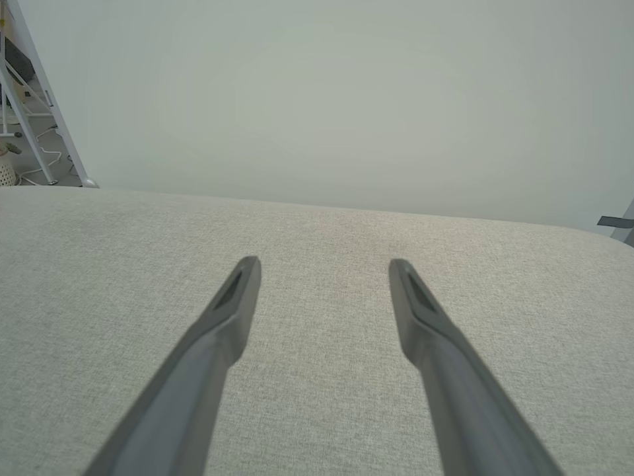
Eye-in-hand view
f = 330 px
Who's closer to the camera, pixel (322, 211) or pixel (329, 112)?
Pixel (322, 211)
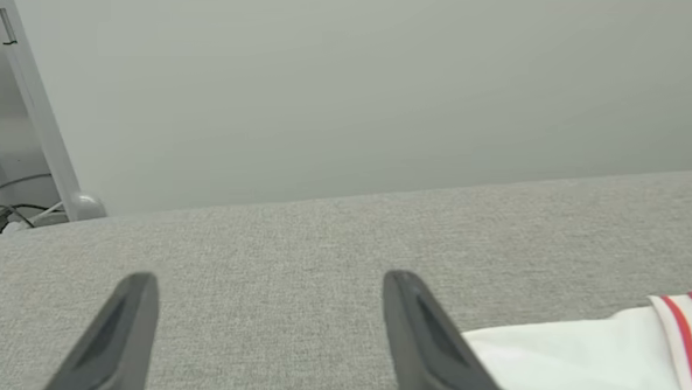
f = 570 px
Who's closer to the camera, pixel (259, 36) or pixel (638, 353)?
Pixel (638, 353)
